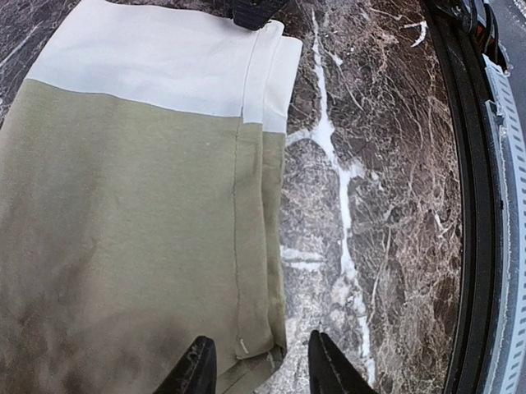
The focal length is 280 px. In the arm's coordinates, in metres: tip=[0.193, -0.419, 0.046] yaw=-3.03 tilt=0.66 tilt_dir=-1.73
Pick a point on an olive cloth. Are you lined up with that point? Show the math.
Olive cloth: pixel (131, 246)
Spot straight below the gripper: (249, 328)
Error right in the picture ≈ -0.054 m
Error up in the picture ≈ 0.038 m
Picture right, in the arm's axes = (cos(yaw), sin(yaw)) = (cos(-3.03), sin(-3.03)) = (-0.994, -0.111)
Picture up, in the arm's axes = (-sin(yaw), cos(yaw)) = (0.111, -0.994)
Move = error right × picture right + error up × picture up = -0.054 × (-0.994, -0.111) + 0.038 × (0.111, -0.994) = (0.058, -0.032) m
Target = tip + move = (0.193, -0.419) + (0.058, -0.032) = (0.251, -0.451) m
Length of the move = √(0.058² + (-0.032)²) = 0.066 m
Lined up (within 0.02 m)? 0.066 ≥ 0.02, so no
